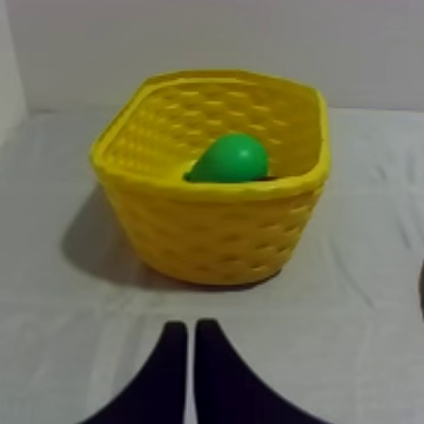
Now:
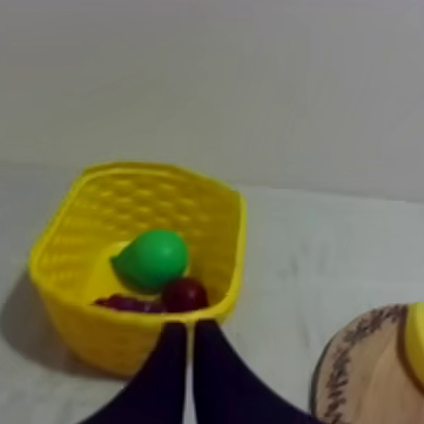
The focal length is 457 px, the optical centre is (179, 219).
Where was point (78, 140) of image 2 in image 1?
[139, 76]
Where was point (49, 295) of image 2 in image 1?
[113, 178]
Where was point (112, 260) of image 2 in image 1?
[185, 177]
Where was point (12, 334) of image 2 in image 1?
[75, 256]
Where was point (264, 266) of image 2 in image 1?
[350, 175]
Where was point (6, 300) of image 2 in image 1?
[69, 225]
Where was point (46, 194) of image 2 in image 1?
hidden
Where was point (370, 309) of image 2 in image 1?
out of view
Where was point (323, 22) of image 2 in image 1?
out of view
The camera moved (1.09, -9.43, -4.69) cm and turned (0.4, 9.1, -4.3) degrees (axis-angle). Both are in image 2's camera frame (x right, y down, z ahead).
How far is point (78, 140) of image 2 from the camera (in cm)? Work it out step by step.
Same point in image 1: (139, 76)
Lens distortion: too large to triangulate
Depth by eye ≈ 69.4 cm
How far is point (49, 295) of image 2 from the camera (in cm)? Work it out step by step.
Same point in image 1: (113, 178)
Lens distortion: too large to triangulate
Depth by eye ≈ 36.0 cm
